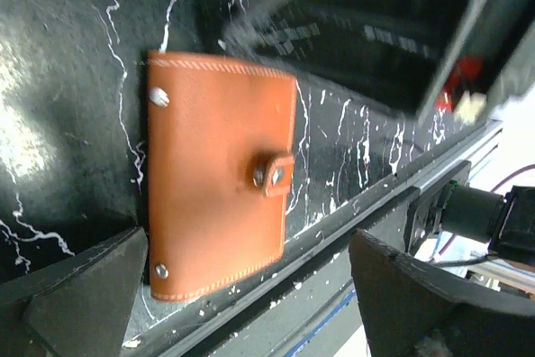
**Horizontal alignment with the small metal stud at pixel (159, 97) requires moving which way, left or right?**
left

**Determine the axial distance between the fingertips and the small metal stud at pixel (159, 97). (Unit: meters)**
0.029 m

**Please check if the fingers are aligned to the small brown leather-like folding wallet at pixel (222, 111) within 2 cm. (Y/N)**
N

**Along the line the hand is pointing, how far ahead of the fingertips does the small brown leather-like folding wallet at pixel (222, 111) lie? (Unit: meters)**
0.038 m

